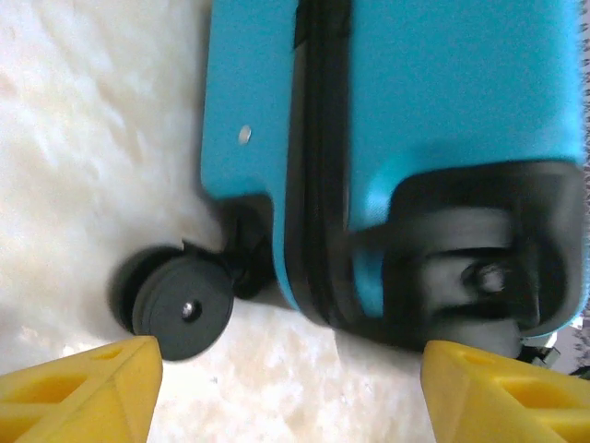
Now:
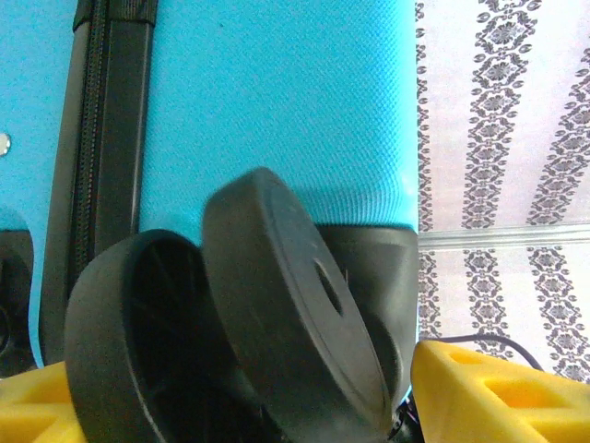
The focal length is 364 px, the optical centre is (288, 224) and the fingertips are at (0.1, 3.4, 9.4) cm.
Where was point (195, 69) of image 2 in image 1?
[387, 51]
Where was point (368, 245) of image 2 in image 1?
[537, 176]
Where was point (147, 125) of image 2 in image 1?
[352, 98]
